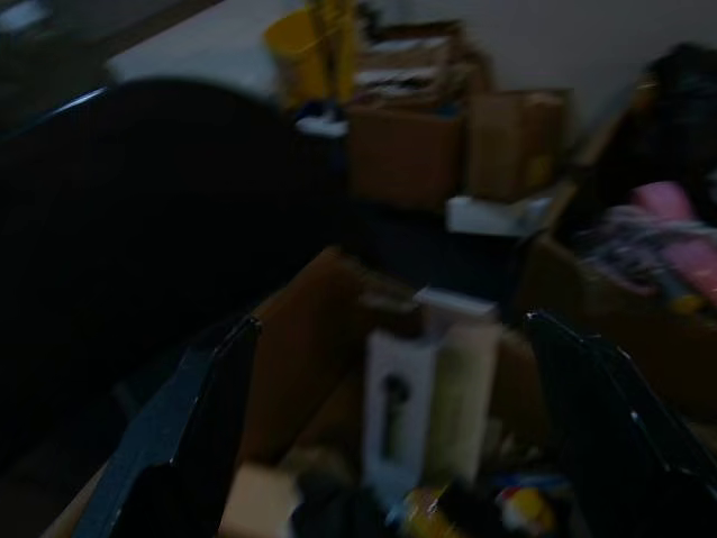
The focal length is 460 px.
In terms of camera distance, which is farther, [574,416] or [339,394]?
[339,394]

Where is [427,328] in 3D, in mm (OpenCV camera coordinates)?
(56, 48, 370)

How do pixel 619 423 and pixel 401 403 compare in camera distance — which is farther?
pixel 401 403

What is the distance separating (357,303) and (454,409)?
12.4cm

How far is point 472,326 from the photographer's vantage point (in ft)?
1.16

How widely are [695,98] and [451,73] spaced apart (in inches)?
17.38

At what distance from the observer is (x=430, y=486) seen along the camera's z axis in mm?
371

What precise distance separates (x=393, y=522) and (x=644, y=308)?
46.4cm

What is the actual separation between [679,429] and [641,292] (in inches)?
24.29

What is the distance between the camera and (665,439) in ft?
0.22

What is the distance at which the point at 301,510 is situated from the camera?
0.34 meters

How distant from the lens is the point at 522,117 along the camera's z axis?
882 mm

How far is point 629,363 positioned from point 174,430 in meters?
0.08

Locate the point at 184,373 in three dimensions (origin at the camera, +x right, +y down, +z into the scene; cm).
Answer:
(-3.0, 1.8, 8.0)

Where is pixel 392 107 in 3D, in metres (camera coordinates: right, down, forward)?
(0.075, -0.354, 0.997)

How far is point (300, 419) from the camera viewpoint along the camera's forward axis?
1.591 feet

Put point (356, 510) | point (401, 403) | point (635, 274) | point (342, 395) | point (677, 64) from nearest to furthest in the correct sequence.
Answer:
point (356, 510) < point (401, 403) < point (342, 395) < point (635, 274) < point (677, 64)

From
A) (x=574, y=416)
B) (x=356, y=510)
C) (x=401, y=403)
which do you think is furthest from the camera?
(x=401, y=403)

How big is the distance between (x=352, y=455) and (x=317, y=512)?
0.13 meters

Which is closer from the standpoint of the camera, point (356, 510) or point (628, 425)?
point (628, 425)

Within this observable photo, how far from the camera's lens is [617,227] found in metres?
0.64

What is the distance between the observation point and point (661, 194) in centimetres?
66.4

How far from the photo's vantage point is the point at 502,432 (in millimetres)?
440
